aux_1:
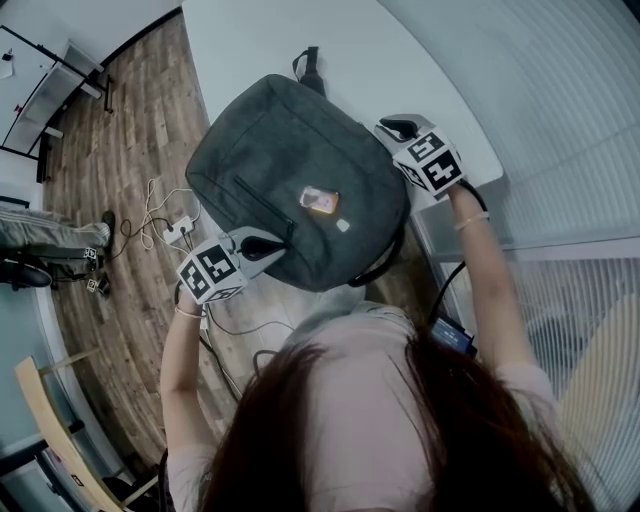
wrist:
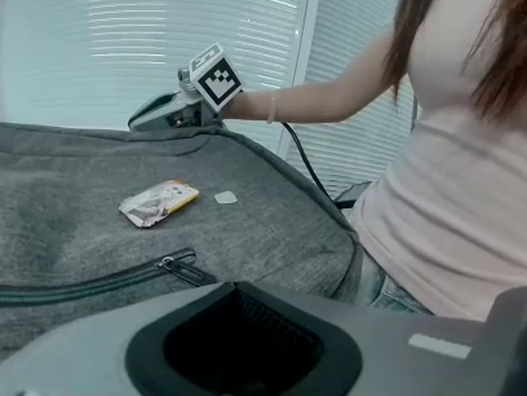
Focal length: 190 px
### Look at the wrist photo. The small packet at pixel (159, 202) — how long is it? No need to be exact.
That's around 6 centimeters.

